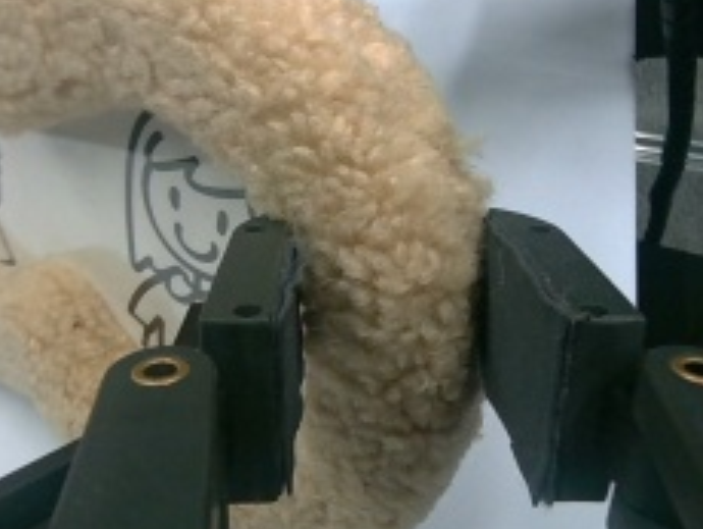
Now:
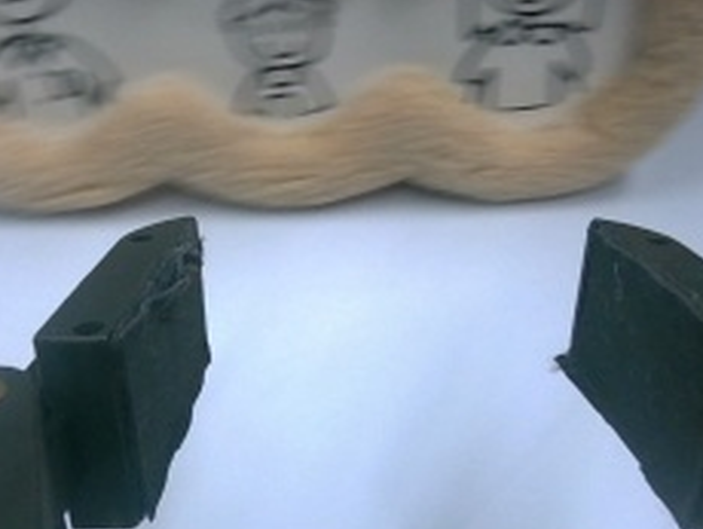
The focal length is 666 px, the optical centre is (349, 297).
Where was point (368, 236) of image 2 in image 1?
hidden
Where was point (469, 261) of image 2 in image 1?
hidden
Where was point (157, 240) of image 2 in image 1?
on the gripper
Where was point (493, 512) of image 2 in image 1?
out of view
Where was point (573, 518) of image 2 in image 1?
out of view
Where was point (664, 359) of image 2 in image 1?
on the gripper
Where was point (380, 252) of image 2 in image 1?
hidden
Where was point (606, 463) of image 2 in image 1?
out of view
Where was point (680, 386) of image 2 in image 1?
on the gripper
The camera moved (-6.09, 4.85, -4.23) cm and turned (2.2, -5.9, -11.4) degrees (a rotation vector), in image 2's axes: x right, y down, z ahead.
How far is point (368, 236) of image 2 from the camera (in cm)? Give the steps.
Same point in image 1: hidden, so can't triangulate
Estimated depth: about 23.9 cm
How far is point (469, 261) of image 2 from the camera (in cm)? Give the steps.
Same point in image 1: hidden, so can't triangulate
Estimated depth: about 23.2 cm
